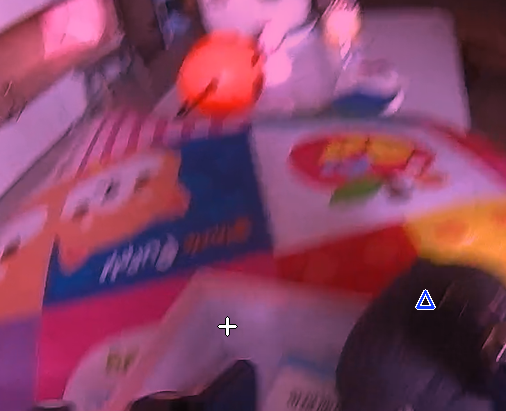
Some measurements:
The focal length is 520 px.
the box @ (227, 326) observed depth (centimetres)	26.8
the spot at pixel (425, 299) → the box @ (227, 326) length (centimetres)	14.1
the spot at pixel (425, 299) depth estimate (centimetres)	14.9
